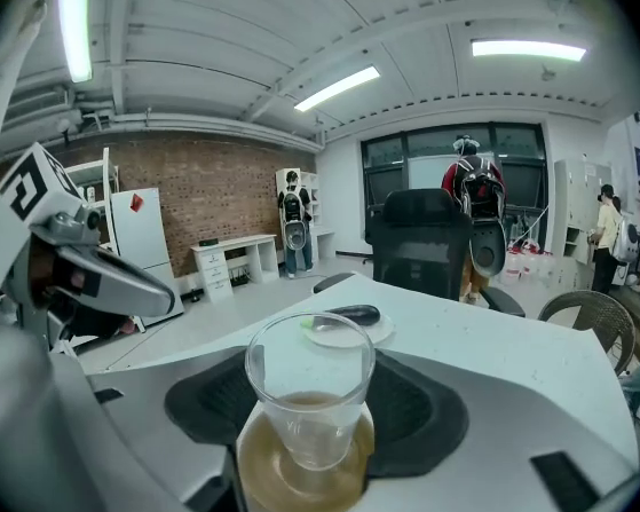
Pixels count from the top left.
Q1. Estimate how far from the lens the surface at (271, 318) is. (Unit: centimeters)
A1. 38.3 centimeters

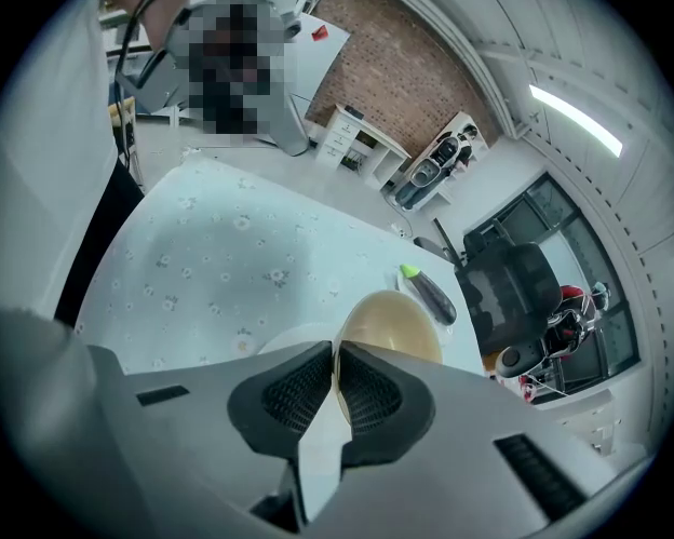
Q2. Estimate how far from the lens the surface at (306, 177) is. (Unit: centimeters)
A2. 166.5 centimeters

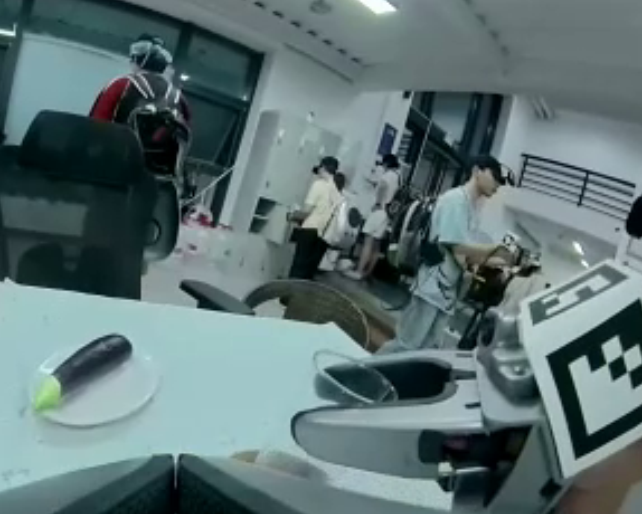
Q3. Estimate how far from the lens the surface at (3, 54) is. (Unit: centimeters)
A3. 194.7 centimeters

